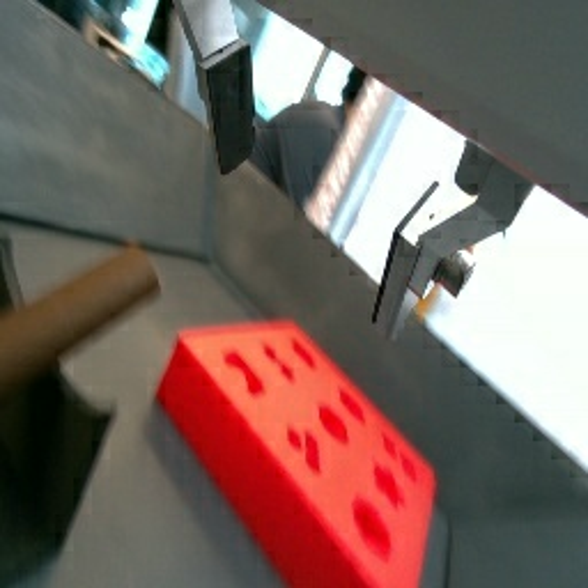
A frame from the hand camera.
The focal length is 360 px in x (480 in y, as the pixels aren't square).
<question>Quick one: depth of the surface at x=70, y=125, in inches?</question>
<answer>Looks like 17.3 inches.</answer>
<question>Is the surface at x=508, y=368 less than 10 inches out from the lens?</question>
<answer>no</answer>
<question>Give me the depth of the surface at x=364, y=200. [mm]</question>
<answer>That's 671 millimetres.</answer>
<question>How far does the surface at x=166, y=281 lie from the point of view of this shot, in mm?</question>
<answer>The surface at x=166, y=281 sits about 491 millimetres away.</answer>
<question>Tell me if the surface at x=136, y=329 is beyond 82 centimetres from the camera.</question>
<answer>no</answer>
